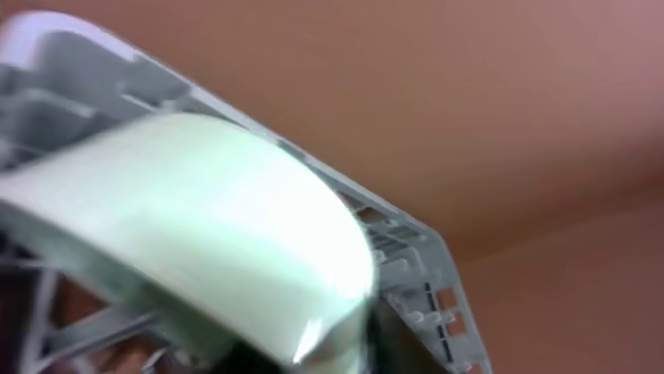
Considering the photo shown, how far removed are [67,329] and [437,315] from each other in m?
0.42

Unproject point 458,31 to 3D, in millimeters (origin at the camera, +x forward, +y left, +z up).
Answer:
(192, -74, 88)

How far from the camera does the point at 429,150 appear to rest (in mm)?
295

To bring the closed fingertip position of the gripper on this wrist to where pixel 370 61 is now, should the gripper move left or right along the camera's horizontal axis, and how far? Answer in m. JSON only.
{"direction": "right", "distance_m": 0.025}

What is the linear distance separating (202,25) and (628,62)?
29.7 cm

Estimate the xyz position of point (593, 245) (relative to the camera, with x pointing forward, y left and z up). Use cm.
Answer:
(53.4, -42.5, -9.6)

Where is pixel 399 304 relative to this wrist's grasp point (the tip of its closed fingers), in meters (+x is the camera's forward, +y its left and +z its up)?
(0.368, -0.098, -0.129)

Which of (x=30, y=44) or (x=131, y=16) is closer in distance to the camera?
(x=30, y=44)

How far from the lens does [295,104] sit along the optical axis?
0.22 meters

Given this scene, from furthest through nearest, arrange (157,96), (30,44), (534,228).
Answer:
(534,228) → (157,96) → (30,44)

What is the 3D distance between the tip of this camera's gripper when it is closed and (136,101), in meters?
0.14

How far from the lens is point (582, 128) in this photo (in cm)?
31.3

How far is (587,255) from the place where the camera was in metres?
0.53

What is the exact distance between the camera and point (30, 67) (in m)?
0.12

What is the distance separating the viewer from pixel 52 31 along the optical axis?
0.13 m

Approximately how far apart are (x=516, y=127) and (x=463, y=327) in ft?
0.94

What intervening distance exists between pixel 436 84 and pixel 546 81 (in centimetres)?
9.1

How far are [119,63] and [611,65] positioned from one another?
12.59 inches

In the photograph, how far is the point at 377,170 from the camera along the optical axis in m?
0.31

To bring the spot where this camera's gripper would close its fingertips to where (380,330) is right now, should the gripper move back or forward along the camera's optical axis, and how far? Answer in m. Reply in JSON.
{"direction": "back", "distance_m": 0.022}

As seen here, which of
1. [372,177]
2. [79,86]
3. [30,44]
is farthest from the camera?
[372,177]

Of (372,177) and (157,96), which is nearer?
(157,96)

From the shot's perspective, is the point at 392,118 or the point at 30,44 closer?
the point at 30,44

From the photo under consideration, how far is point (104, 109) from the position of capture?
163 millimetres

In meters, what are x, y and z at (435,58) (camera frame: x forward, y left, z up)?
(0.206, -0.065, 0.078)

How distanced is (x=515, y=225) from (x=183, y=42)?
52.5 centimetres

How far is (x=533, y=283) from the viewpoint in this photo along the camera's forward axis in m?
0.56
